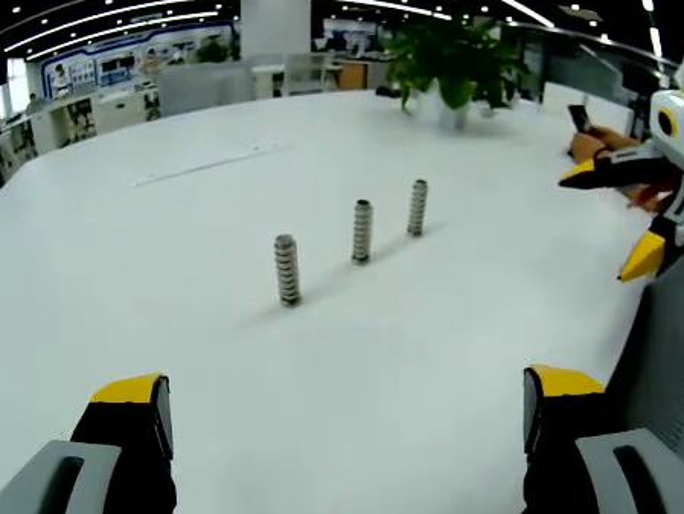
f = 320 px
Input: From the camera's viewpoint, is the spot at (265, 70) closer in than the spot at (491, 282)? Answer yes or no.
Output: No
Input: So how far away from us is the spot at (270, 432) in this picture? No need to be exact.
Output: 16 centimetres
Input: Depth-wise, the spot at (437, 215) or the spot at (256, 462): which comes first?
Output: The spot at (256, 462)
